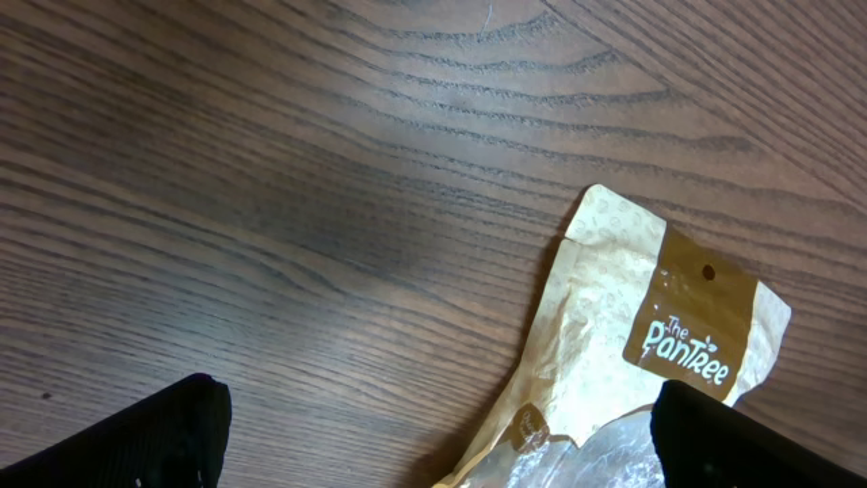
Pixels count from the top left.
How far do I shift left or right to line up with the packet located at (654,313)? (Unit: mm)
right by 99 millimetres
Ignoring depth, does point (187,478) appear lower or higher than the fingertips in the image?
lower
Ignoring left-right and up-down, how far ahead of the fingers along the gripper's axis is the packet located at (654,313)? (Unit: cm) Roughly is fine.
approx. 9 centimetres
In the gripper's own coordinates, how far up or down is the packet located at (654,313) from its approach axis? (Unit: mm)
down by 41 millimetres
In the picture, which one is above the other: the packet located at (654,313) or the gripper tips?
the packet located at (654,313)
